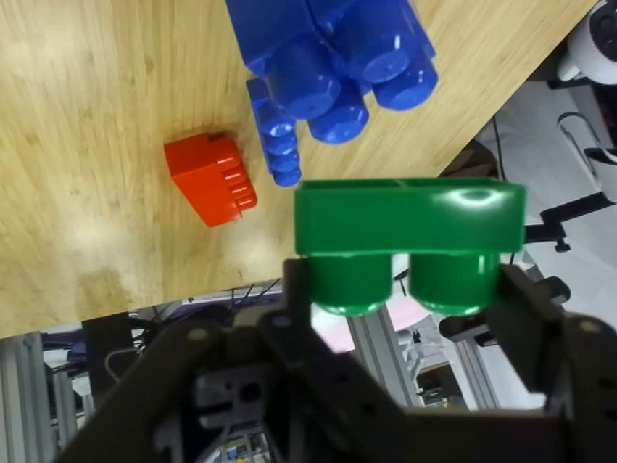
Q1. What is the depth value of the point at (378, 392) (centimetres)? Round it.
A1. It's 9 cm away.

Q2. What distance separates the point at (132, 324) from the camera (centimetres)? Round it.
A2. It's 90 cm away.

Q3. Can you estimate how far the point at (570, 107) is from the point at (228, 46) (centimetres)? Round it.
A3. About 70 cm.

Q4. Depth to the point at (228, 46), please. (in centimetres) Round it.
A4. Somewhere near 35 cm.

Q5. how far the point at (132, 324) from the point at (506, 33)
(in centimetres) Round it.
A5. Around 72 cm.

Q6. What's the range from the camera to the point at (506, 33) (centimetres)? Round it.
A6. That's 44 cm.

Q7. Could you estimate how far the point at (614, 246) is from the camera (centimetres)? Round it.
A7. Around 126 cm.

